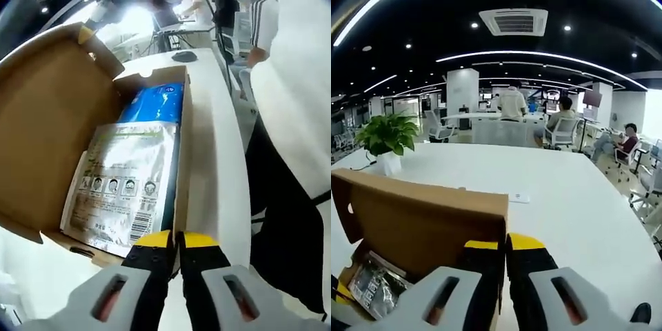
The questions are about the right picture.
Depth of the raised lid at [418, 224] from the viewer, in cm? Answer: Around 12 centimetres.
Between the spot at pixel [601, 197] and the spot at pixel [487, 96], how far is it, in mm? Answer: 5885 millimetres
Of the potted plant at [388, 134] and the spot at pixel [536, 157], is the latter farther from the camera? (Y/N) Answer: Y
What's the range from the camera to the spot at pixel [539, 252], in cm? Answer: About 8 centimetres.
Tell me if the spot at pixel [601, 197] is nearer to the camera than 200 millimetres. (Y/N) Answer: N
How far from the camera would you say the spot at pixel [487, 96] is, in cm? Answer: Looks like 549 centimetres.
